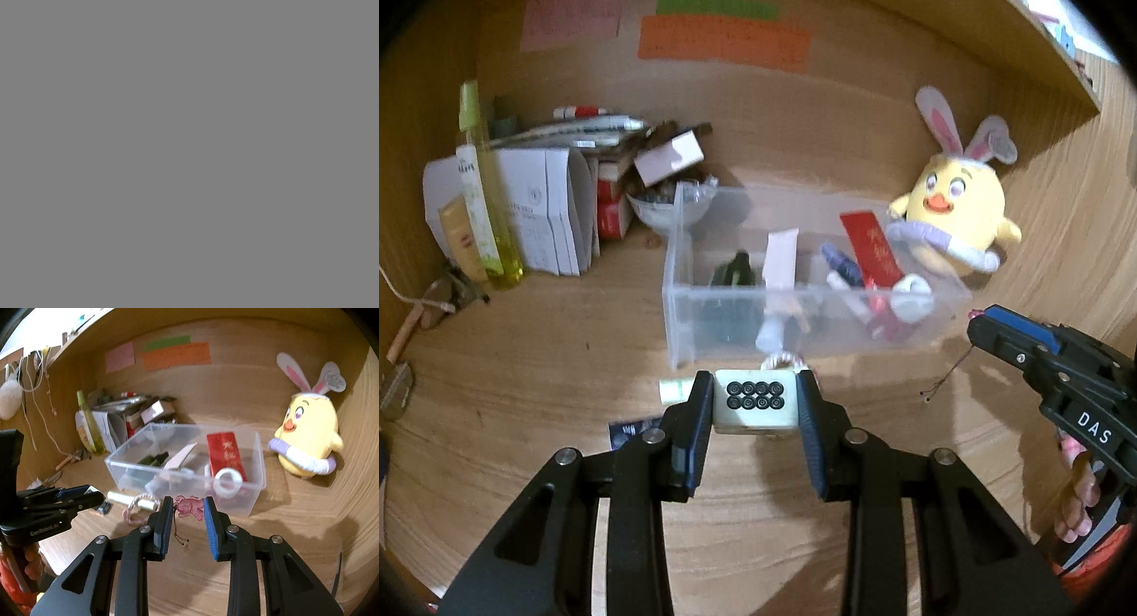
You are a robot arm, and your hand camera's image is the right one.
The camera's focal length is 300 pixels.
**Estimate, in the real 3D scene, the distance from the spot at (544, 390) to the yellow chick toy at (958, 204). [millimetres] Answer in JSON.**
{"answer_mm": 475}

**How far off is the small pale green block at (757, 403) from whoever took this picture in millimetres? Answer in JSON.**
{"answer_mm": 109}

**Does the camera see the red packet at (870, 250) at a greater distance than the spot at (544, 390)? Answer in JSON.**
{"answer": true}

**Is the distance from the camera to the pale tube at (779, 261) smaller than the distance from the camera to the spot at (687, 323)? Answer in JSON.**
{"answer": false}

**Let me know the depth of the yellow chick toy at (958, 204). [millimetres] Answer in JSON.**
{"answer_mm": 302}

